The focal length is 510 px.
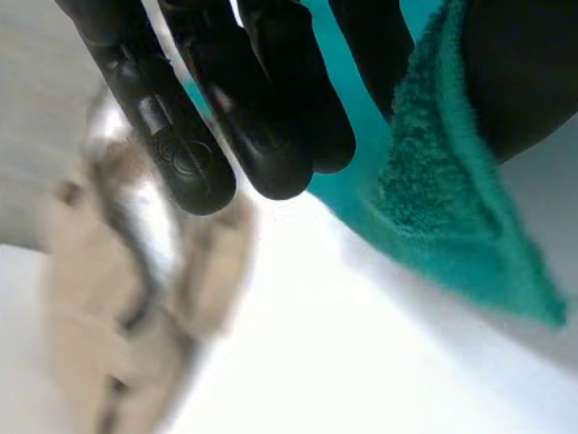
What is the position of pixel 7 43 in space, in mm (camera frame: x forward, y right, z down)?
(660, -347, -215)

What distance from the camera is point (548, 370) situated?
0.592ft

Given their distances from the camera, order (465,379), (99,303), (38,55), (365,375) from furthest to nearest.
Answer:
(38,55) → (99,303) → (365,375) → (465,379)

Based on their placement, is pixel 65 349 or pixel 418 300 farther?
pixel 65 349

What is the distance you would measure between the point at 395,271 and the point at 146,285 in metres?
0.22

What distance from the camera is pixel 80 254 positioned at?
40.1 centimetres

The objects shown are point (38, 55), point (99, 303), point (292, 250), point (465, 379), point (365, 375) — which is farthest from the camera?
point (38, 55)

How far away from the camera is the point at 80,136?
0.74 m

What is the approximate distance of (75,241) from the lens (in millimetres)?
404

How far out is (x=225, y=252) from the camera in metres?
0.34

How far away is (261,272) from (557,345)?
0.19 m

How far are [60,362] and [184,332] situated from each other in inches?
5.55

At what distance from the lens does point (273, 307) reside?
31.2cm

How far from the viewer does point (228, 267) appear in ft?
1.12

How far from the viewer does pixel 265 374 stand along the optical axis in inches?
12.01

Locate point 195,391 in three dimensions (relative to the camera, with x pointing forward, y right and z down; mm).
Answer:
(363, -64, 120)

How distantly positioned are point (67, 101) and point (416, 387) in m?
0.65

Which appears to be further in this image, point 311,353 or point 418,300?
point 311,353

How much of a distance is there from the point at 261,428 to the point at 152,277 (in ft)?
0.50

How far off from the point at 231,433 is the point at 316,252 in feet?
0.41

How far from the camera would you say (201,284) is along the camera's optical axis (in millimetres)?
342

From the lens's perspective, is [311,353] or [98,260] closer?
[311,353]

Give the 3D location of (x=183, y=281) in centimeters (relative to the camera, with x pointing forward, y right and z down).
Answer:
(33.9, -6.7, 4.1)
